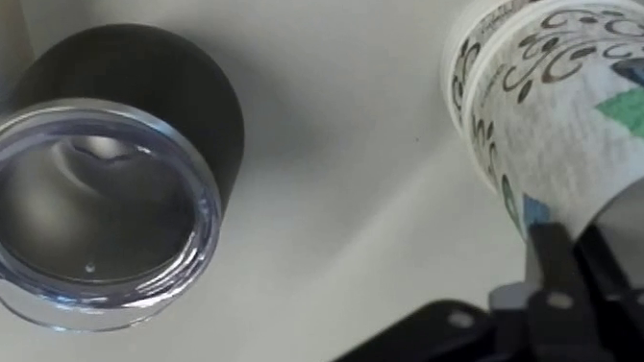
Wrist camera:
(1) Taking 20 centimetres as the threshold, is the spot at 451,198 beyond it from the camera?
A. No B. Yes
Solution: B. Yes
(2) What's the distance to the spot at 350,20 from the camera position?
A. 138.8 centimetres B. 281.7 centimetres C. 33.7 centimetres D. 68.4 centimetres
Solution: C. 33.7 centimetres
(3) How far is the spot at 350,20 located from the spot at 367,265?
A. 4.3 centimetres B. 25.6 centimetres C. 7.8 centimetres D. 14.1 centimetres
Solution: D. 14.1 centimetres
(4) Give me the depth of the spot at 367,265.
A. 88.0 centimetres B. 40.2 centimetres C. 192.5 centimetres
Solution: B. 40.2 centimetres
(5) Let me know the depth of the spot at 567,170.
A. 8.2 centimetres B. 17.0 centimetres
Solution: B. 17.0 centimetres
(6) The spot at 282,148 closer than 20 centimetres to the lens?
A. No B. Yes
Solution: A. No
